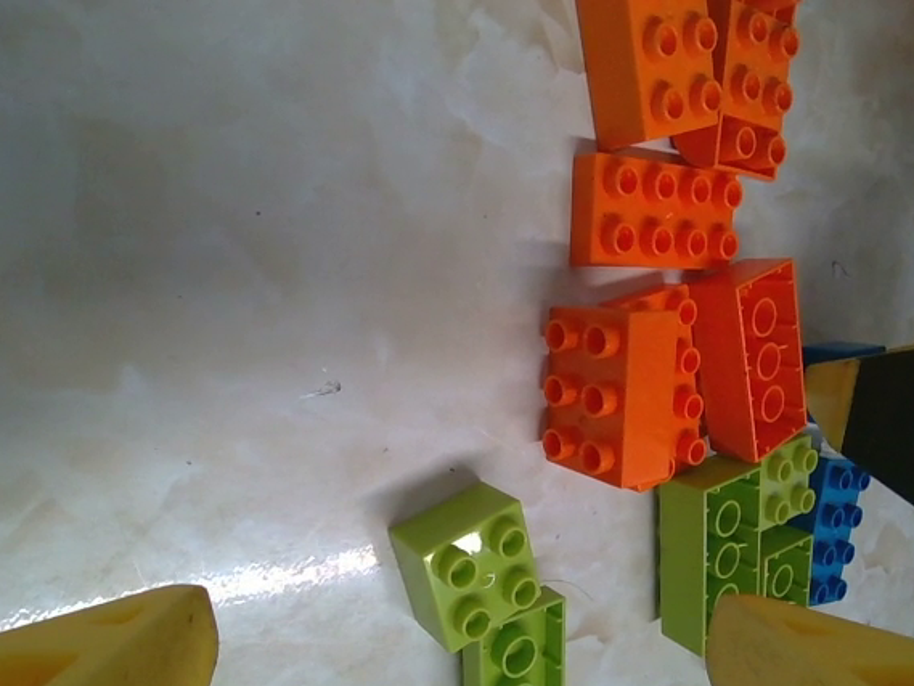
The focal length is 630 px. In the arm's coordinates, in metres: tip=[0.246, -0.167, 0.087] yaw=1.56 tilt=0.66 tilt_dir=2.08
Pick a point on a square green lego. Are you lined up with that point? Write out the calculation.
Square green lego: pixel (463, 553)
Going straight down, the gripper lands at: (294, 492)
Error right in the picture ≈ 0.035 m
Error up in the picture ≈ -0.016 m
Picture right, in the arm's axes = (cos(yaw), sin(yaw)) = (cos(1.56), sin(1.56)) = (0.011, 1.000)
Picture up, in the arm's axes = (-sin(yaw), cos(yaw)) = (-1.000, 0.011)
Move = error right × picture right + error up × picture up = 0.035 × (0.011, 1.000) + (-0.016) × (-1.000, 0.011) = (0.016, 0.035) m
Goal = tip + move = (0.246, -0.167) + (0.016, 0.035) = (0.262, -0.132) m
Length of the move = √(0.016² + 0.035²) = 0.038 m
Lined up (within 0.02 m)? 0.038 ≥ 0.02, so no
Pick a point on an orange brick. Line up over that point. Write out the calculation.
Orange brick: pixel (646, 212)
Going straight down, the gripper lands at: (294, 492)
Error right in the picture ≈ 0.106 m
Error up in the picture ≈ 0.073 m
Picture right, in the arm's axes = (cos(yaw), sin(yaw)) = (cos(1.56), sin(1.56)) = (0.011, 1.000)
Picture up, in the arm's axes = (-sin(yaw), cos(yaw)) = (-1.000, 0.011)
Move = error right × picture right + error up × picture up = 0.106 × (0.011, 1.000) + 0.073 × (-1.000, 0.011) = (-0.072, 0.107) m
Goal = tip + move = (0.246, -0.167) + (-0.072, 0.107) = (0.174, -0.060) m
Length of the move = √((-0.072)² + 0.107²) = 0.129 m
Lined up already (within 0.02 m)? 0.129 ≥ 0.02, so no
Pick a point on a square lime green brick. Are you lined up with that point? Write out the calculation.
Square lime green brick: pixel (710, 505)
Going straight down, the gripper lands at: (294, 492)
Error right in the picture ≈ 0.138 m
Error up in the picture ≈ -0.023 m
Picture right, in the arm's axes = (cos(yaw), sin(yaw)) = (cos(1.56), sin(1.56)) = (0.011, 1.000)
Picture up, in the arm's axes = (-sin(yaw), cos(yaw)) = (-1.000, 0.011)
Move = error right × picture right + error up × picture up = 0.138 × (0.011, 1.000) + (-0.023) × (-1.000, 0.011) = (0.025, 0.138) m
Goal = tip + move = (0.246, -0.167) + (0.025, 0.138) = (0.271, -0.029) m
Length of the move = √(0.025² + 0.138²) = 0.140 m
Lined up (within 0.02 m)? 0.140 ≥ 0.02, so no
